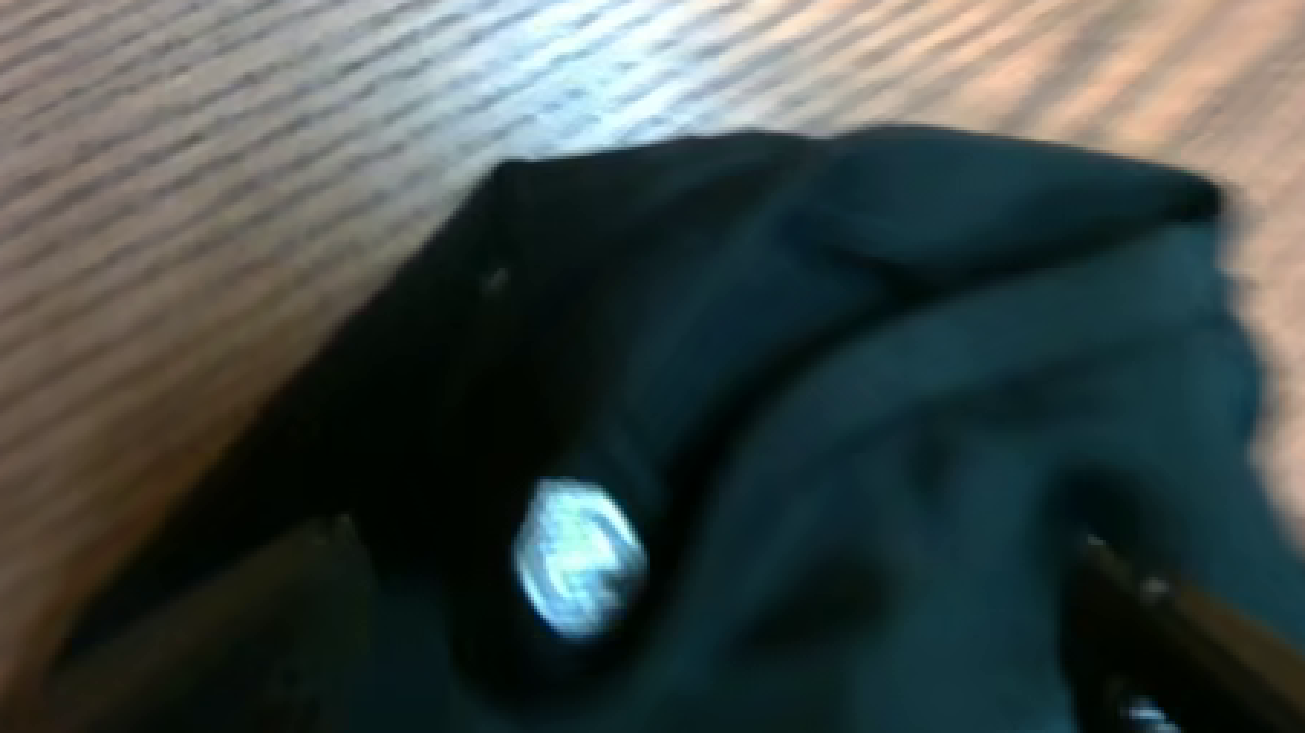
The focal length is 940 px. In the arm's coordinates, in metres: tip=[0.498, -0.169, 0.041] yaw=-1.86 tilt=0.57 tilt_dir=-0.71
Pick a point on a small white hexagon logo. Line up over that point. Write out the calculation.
Small white hexagon logo: at (578, 561)
Going straight down, the gripper lands at: (647, 490)
Gap right in the picture: about -0.010 m
Gap up in the picture: about -0.009 m
Picture right, in the arm's axes = (cos(yaw), sin(yaw)) = (cos(-1.86), sin(-1.86)) = (-0.285, -0.958)
Picture up, in the arm's axes = (-sin(yaw), cos(yaw)) = (0.958, -0.285)
Move = gap right * picture right + gap up * picture up = -0.010 * (-0.285, -0.958) + (-0.009) * (0.958, -0.285) = (-0.006, 0.012) m
Goal = tip + move = (0.498, -0.169) + (-0.006, 0.012) = (0.492, -0.157) m
Distance to move = sqrt((-0.006)^2 + 0.012^2) = 0.013 m
Already lined up (within 0.02 m)? 0.013 < 0.02, so yes
